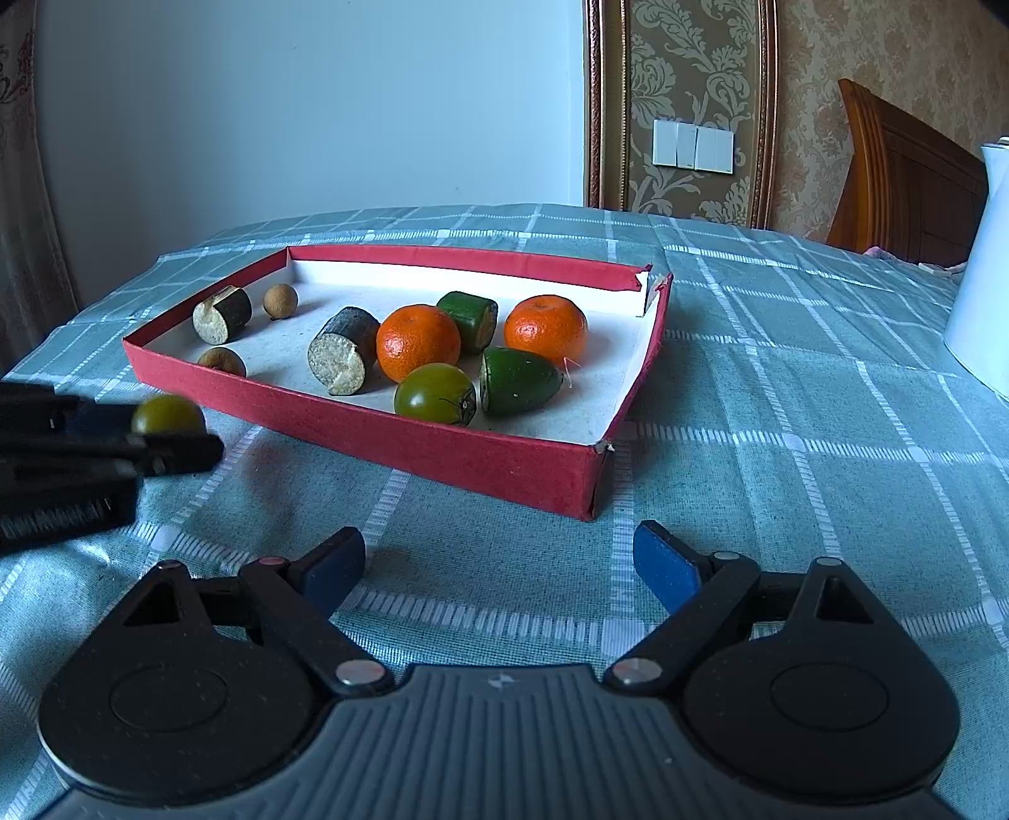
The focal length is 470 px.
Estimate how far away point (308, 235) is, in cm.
52.3
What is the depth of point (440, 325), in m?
0.230
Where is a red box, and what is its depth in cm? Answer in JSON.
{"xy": [555, 477], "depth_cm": 16.2}
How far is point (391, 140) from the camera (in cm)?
76.4
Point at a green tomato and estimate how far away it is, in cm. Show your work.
Position in the image: (439, 394)
Edge pixels: (398, 386), (475, 398)
Apparent size = sqrt((475 - 398)**2 + (398 - 386)**2) = 78 px
Physical size ~ 3.4 cm
Depth = focal length * physical size / apparent size = 470 * 3.4 / 78 = 20.5 cm
